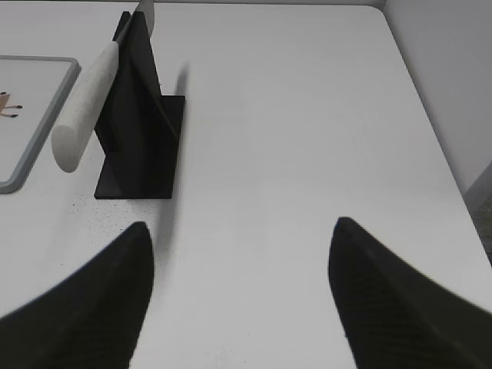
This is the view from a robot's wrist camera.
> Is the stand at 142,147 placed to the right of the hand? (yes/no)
No.
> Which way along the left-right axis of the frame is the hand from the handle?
Right.
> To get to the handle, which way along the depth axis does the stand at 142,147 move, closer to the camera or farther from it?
Closer.
